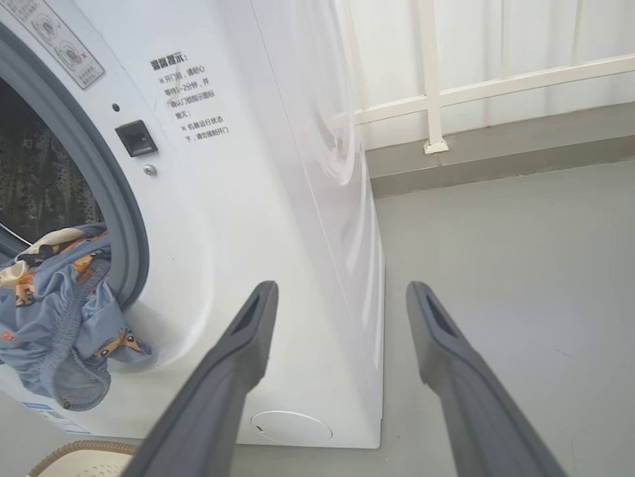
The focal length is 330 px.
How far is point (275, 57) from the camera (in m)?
0.209
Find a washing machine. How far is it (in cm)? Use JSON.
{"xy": [279, 165], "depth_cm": 20.3}
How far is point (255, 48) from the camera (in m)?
0.184
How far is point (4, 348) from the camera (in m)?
0.270
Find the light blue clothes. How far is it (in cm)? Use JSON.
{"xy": [47, 318], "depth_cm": 27.8}
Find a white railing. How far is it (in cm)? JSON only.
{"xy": [540, 78], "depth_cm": 82.3}
